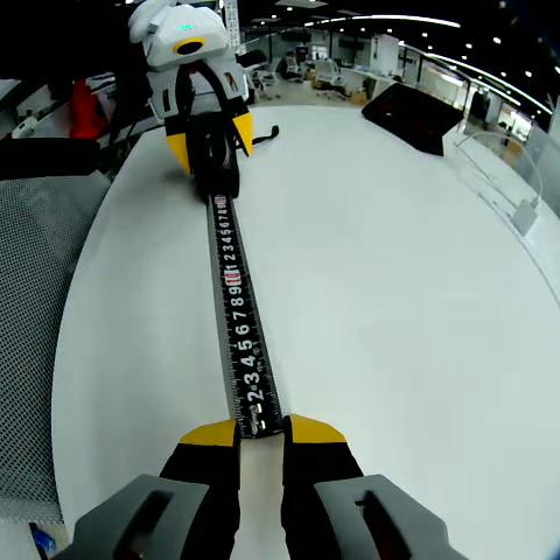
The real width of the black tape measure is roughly 1.0 inches.
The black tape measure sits 5.3 inches from the camera.
